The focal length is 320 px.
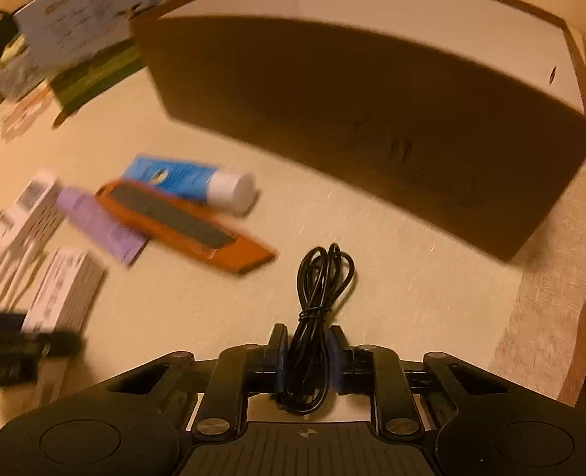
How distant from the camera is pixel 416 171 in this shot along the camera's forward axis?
0.569 ft

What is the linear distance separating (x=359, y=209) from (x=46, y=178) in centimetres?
28.6

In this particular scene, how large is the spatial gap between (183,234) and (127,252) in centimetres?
5.5

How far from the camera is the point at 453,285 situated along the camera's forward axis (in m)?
0.175

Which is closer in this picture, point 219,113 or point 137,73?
point 219,113

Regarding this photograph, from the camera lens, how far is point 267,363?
0.091m

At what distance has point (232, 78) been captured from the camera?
0.203 metres

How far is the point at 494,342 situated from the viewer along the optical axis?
15.1cm

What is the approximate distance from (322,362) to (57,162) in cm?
38.3

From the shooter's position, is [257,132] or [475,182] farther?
[257,132]

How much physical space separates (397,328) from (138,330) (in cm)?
15.9

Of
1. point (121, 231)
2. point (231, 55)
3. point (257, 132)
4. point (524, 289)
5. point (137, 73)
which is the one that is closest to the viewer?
point (524, 289)

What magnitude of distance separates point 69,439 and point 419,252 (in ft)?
0.640

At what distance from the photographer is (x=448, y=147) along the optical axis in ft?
0.478

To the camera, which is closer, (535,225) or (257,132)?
(535,225)

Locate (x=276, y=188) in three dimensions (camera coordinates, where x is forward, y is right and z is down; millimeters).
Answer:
(233, -12, -36)

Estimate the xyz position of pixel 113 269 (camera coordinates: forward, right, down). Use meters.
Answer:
(0.213, -0.134, 0.021)

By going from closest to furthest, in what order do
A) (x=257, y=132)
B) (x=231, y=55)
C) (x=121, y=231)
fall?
(x=231, y=55) → (x=121, y=231) → (x=257, y=132)

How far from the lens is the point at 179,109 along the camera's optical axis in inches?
10.99

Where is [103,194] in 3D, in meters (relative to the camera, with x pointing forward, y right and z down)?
(0.210, -0.142, -0.034)

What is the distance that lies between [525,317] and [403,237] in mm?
95

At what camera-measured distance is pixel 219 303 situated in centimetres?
18.8

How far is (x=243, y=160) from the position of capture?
25.4 cm
